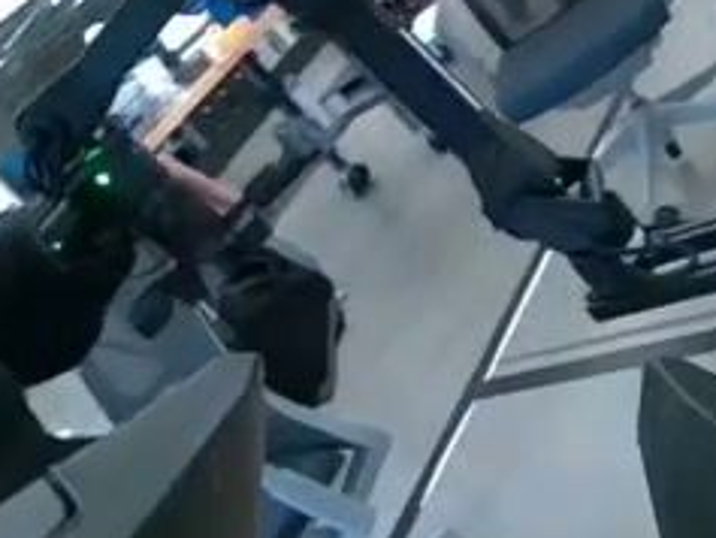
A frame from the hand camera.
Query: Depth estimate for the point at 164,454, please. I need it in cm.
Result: 8.0 centimeters, roughly.
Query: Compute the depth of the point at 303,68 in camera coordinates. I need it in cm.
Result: The camera is 445.9 centimeters from the point at 303,68.
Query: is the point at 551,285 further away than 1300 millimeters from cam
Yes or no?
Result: Yes.
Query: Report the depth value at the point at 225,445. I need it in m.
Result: Close to 0.088 meters.
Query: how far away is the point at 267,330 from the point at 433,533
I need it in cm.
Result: Around 83.2 centimeters, point to point.
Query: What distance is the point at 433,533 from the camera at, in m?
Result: Looks like 2.281 meters.
